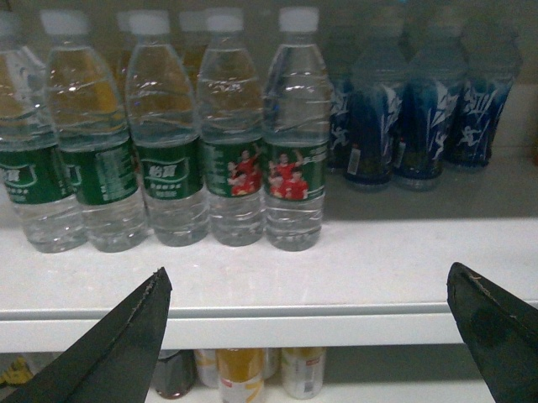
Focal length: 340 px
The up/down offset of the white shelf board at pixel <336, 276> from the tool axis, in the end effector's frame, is 15 cm down.
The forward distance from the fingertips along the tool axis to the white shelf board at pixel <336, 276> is 17 cm.
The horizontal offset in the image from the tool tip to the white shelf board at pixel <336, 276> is 5 cm right.
